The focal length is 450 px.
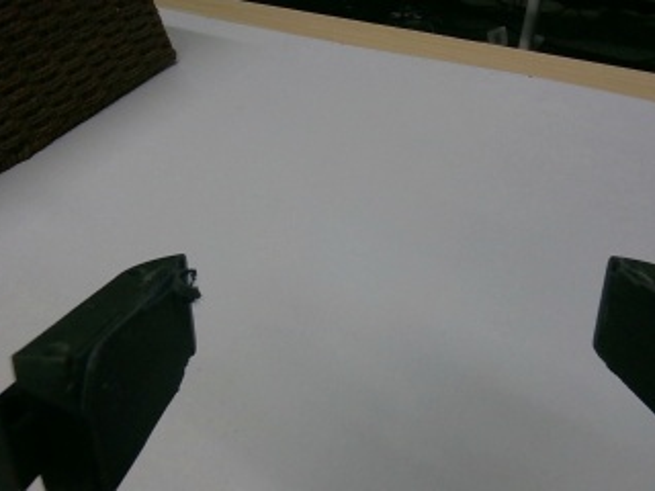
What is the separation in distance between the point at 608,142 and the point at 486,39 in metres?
1.545

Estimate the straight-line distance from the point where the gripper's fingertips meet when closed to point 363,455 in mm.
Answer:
136

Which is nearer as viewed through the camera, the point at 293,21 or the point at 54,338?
the point at 54,338

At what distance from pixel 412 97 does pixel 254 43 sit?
0.211 meters

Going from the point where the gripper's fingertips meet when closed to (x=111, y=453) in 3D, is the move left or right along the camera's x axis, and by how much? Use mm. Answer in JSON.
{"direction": "left", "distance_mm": 46}

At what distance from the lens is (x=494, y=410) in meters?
0.215

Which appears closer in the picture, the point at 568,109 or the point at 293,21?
the point at 568,109

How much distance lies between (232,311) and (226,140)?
0.177 metres

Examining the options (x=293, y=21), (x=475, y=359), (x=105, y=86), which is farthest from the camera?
(x=293, y=21)

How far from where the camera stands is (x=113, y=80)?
440 mm

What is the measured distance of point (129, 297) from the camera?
0.073m

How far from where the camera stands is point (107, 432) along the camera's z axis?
6.3 centimetres

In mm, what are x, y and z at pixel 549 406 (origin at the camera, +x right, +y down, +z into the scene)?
(110, 79, 212)

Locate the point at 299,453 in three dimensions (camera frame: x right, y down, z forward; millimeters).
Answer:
(-13, 100, 215)

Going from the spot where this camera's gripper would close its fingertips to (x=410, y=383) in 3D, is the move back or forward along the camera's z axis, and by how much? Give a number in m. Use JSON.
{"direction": "forward", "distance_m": 0.117}

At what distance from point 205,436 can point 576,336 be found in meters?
0.201

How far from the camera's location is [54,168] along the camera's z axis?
389mm

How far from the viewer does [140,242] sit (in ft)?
1.049

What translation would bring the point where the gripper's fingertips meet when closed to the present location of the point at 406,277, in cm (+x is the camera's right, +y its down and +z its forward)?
(3.3, 1.3, 16.1)

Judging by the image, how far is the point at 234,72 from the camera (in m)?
0.462

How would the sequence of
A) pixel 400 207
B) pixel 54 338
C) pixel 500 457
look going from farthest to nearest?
pixel 400 207 > pixel 500 457 > pixel 54 338

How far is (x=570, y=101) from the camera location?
36.5 cm

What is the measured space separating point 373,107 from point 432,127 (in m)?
0.060

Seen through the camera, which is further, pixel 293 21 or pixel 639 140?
pixel 293 21

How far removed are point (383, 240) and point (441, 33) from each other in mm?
1709

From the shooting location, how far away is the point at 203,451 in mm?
222

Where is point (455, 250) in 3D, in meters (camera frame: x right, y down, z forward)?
(0.082, 0.003, 0.280)
